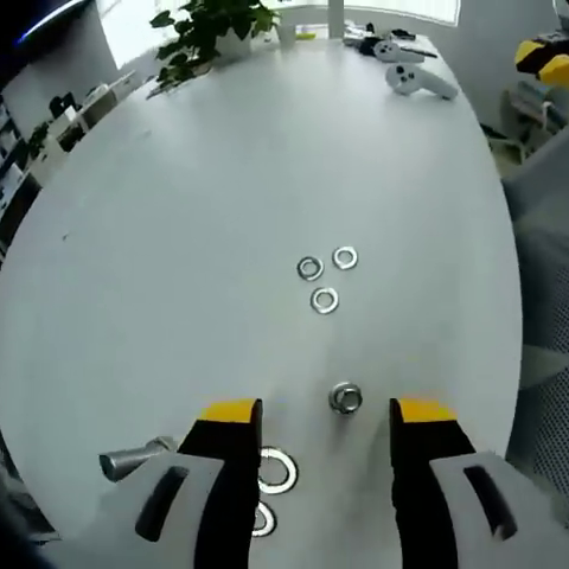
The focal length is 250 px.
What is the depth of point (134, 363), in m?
0.159
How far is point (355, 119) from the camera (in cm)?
27.3
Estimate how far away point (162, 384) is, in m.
0.153
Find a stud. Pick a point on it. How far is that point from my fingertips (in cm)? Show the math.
Where the fingertips would meet: pixel (317, 385), depth: about 12.4 cm
Stud: pixel (343, 400), depth: about 14.8 cm
Ahead = object depth - fingertip depth = 14.8 - 12.4 = 2.4 cm
Right of the fingertips: about 1.6 cm
Down from the fingertips: about 2.0 cm
Total distance = sqrt(ahead^2 + right^2 + down^2) = sqrt(2.4^2 + 1.6^2 + 2.0^2) = 3.5 cm
